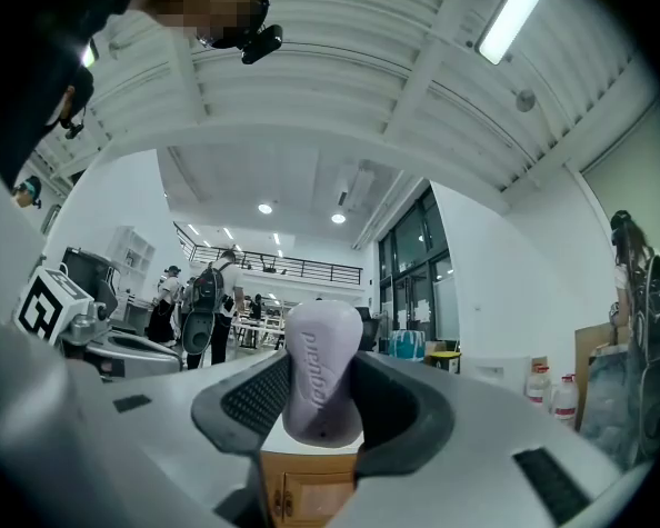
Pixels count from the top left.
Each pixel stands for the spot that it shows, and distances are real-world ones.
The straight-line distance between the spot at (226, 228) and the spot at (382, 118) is 6.827 metres.
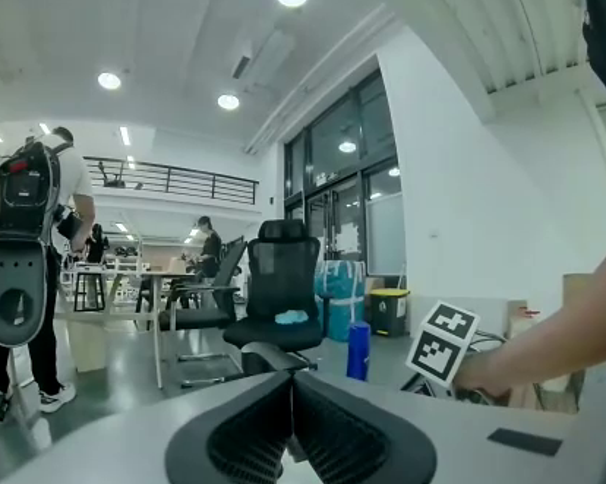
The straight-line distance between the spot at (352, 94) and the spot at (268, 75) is 1.761 metres.
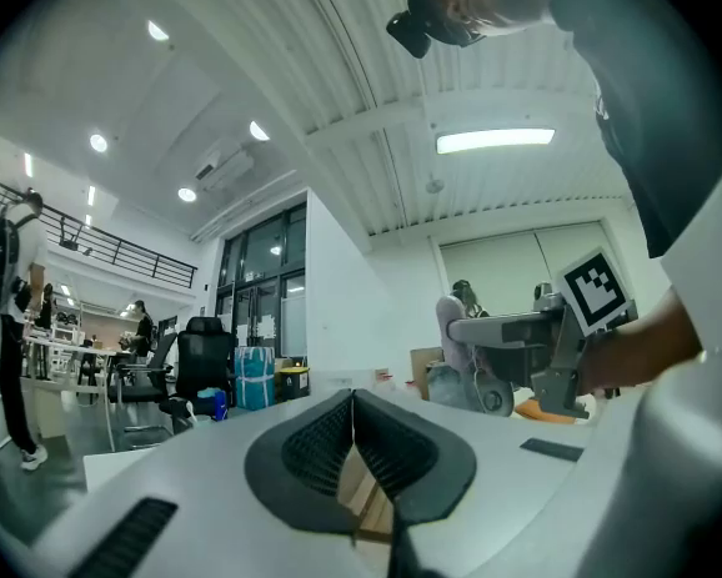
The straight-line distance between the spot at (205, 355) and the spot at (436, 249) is 3.070 metres.
